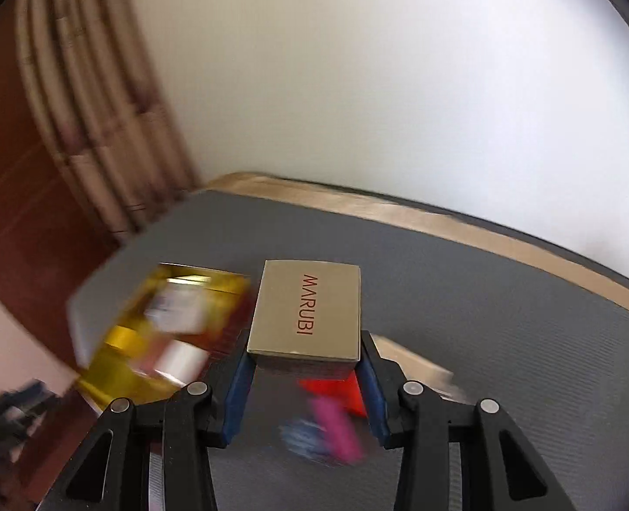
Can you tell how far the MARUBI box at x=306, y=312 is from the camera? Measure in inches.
Roughly 4.1 in from the viewpoint.
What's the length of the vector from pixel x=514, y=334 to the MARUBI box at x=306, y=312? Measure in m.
About 0.277 m.
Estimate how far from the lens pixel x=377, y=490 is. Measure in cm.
The depth is 16.2 cm.
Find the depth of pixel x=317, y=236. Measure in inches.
Estimated at 16.0 in.
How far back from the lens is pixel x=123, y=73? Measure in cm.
Around 52.6 cm.
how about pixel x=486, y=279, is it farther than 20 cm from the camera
yes
